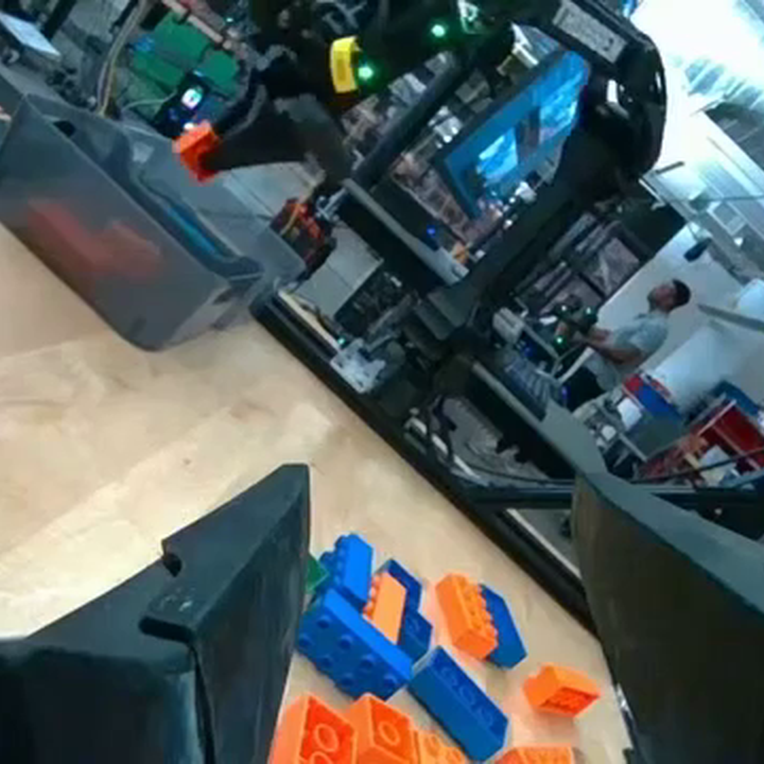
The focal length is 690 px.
> For alignment with the blue block at pixel <444, 690>, is a rightward move of the end effector required? Yes or no?
yes
> How much further along its pointing direction must the tool tip go to reach the level of the blue block at pixel <444, 690>, in mm? Digits only.
237
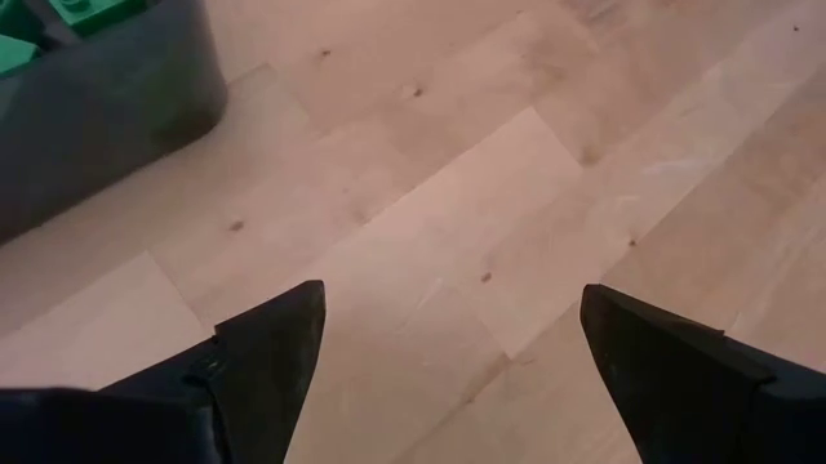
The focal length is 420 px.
> For alignment with the green block at pixel <84, 18>, is a rightward move of the end effector required? Yes or no?
no
> How much further along its pointing direction must the tool tip go to reach the level of the green block at pixel <84, 18>, in mm? Digits only.
93
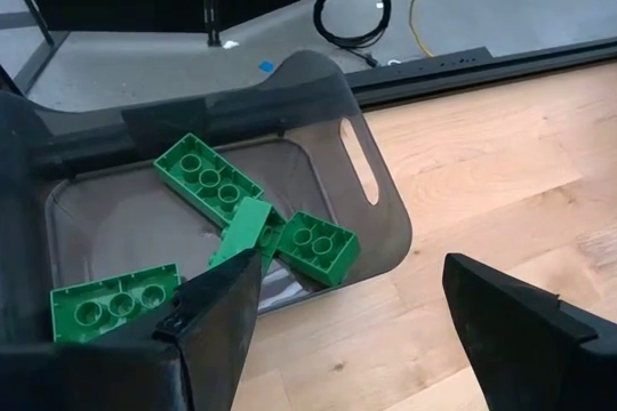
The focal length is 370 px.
> For alignment with the green block at pixel <198, 172>, is a rightward move of the end effector required? Yes or no?
no
> How much further along its pointing direction must the tool tip go to reach the level of the green block at pixel <198, 172>, in mm? Digits only.
135
